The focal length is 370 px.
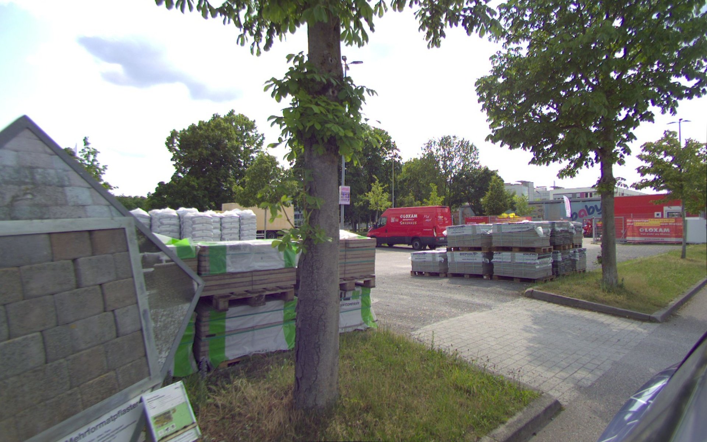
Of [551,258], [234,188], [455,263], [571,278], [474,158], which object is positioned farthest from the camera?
[474,158]

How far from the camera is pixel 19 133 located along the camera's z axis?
5.30ft

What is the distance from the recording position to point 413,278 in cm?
1010

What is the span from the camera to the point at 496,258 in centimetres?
898

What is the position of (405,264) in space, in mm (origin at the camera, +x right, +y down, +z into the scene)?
(2198, 1783, 14261)

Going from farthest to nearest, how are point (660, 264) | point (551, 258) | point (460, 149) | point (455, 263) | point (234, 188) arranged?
point (460, 149) > point (234, 188) > point (660, 264) > point (455, 263) > point (551, 258)

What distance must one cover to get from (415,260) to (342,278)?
2265 millimetres

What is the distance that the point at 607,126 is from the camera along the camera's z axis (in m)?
7.42

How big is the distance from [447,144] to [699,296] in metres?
64.0

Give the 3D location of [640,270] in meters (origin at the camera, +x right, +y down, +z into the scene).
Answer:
(7.95, 1.39, 9.95)

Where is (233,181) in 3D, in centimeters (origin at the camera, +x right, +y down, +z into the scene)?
(-1812, -528, 5730)

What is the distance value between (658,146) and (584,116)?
10.1 metres

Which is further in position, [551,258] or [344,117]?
[551,258]

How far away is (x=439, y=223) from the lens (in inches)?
850

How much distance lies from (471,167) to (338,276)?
61642 mm

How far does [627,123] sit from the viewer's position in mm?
6963

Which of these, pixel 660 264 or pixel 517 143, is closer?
pixel 517 143

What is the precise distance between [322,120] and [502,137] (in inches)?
246

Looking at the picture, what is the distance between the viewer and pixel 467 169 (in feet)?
219

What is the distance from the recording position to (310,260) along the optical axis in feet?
13.6

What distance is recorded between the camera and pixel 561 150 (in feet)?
28.0

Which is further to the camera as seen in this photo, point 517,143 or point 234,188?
point 234,188

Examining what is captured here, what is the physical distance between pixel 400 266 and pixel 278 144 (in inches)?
437
